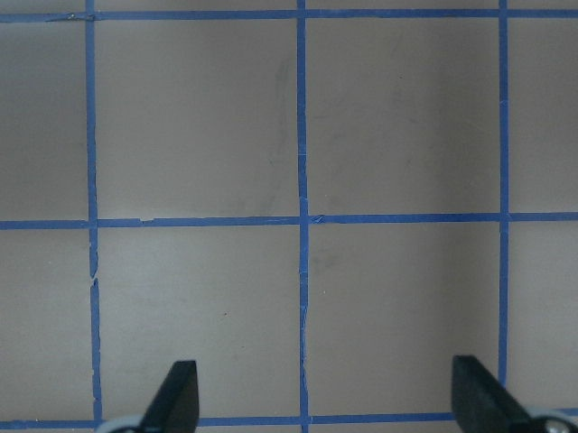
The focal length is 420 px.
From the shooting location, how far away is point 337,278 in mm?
496

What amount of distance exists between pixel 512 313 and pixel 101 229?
0.50 metres

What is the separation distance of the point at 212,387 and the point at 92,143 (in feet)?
1.04

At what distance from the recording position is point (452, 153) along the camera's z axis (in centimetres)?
49.4

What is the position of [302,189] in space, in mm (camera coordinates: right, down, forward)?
(15, -33, 491)

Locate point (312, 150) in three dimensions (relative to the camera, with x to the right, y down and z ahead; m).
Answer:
(0.027, -0.079, 0.490)

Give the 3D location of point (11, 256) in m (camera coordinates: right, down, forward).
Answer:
(-0.324, 0.045, 0.484)

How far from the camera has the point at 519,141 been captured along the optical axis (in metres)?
0.49

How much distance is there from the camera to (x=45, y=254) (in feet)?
1.59

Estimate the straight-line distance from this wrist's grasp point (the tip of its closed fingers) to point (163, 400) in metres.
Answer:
0.06

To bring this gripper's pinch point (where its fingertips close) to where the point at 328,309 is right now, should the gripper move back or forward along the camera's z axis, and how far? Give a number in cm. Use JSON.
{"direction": "forward", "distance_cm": 33.7}

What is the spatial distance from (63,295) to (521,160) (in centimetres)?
56.1

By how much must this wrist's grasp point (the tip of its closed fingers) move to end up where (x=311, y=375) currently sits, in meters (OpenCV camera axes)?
(0.013, 0.130, 0.339)

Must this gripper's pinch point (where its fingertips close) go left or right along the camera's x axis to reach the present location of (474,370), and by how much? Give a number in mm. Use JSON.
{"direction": "right", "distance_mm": 46}

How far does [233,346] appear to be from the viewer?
1.626 feet

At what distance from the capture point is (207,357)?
0.49 meters

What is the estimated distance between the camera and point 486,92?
491 millimetres

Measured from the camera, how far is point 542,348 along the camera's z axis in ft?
1.65

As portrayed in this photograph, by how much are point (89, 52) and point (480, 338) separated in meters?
0.57

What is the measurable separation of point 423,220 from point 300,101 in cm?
20.1

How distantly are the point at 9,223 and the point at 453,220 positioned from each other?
519 mm

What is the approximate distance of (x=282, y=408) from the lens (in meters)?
0.50
